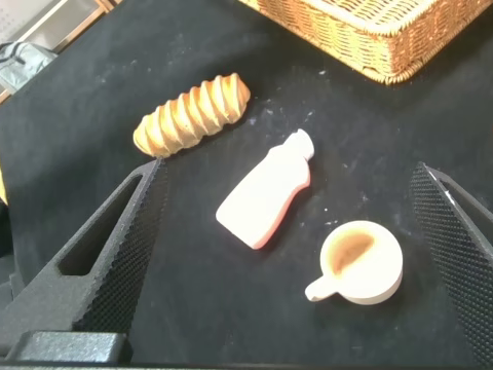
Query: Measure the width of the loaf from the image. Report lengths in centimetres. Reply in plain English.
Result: Approximately 5.5cm.
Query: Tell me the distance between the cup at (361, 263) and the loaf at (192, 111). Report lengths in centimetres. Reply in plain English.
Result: About 23.9cm, straight-line.
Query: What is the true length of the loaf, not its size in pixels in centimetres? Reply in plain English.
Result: I'd guess 14.6cm.
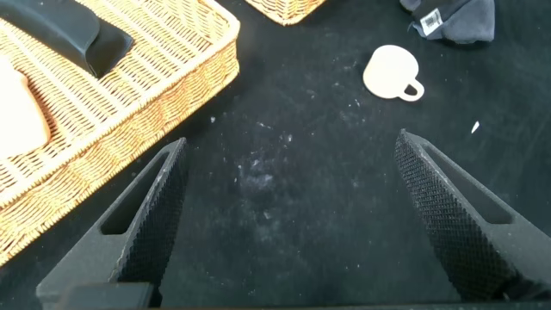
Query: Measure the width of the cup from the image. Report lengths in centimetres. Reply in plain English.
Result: Approximately 6.0cm.
